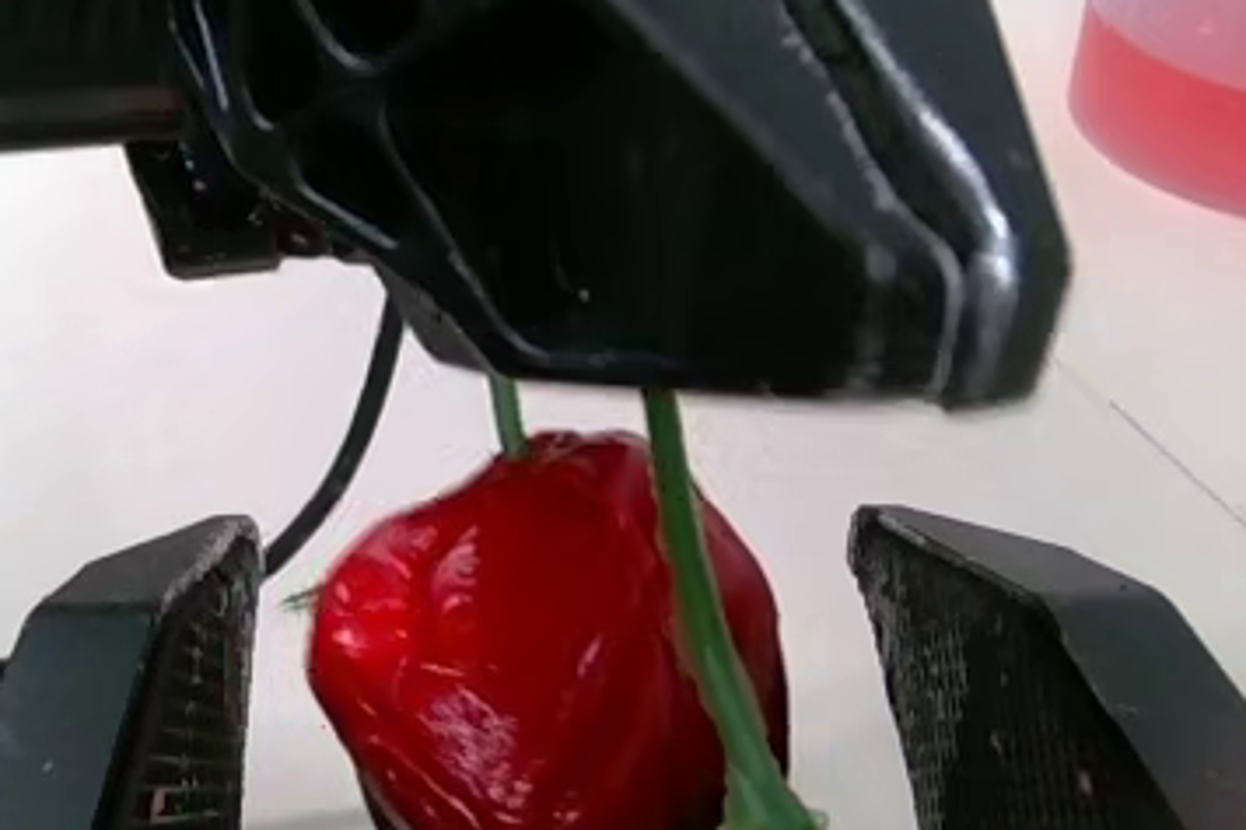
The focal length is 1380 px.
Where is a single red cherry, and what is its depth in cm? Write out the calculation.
Position in the image: (540, 688)
Endpoints: (345, 745), (685, 661)
Apparent size = sqrt((685 - 345)^2 + (745 - 661)^2) = 350 px
Actual size: about 2.1 cm
Distance = focal length * actual size / apparent size = 1380 * 2.1 / 350 = 8.3 cm
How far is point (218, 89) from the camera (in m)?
0.09
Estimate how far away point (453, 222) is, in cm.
6.7
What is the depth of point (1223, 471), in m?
0.37
